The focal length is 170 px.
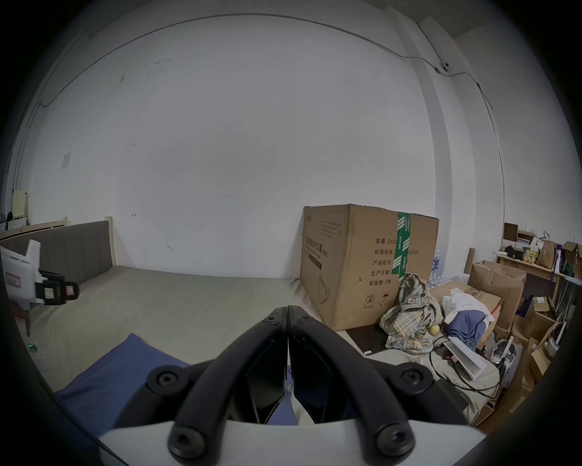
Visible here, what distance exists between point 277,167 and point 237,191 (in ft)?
1.01

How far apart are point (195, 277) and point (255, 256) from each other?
46.9 cm

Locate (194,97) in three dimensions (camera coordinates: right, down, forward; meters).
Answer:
(-0.763, -1.075, 0.937)

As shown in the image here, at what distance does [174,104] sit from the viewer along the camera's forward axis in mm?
915

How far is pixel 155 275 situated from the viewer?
1010mm

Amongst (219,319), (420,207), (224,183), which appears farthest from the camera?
(420,207)

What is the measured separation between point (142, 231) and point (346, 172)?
1.58 metres

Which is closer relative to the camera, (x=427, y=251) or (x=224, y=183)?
(x=427, y=251)

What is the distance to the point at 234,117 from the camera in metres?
1.00

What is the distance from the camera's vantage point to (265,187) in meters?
1.08

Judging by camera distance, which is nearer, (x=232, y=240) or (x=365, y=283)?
(x=365, y=283)

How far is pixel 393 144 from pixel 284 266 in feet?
4.33

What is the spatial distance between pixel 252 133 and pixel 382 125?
1.06 metres

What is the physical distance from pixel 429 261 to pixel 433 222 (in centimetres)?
17.8

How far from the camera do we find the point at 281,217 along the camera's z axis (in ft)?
3.67

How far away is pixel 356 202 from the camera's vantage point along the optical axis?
116.5cm

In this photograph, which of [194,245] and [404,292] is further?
[194,245]

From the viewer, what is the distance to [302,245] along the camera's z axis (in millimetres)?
1121

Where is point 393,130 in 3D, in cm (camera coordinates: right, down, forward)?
(88.4, -88.9, 114.4)

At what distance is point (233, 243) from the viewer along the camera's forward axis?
1.09m

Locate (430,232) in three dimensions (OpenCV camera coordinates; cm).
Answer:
(61.2, -0.3, 59.6)

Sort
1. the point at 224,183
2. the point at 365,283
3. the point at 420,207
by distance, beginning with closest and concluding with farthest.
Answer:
the point at 365,283 < the point at 224,183 < the point at 420,207

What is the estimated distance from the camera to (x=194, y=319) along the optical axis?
0.62m
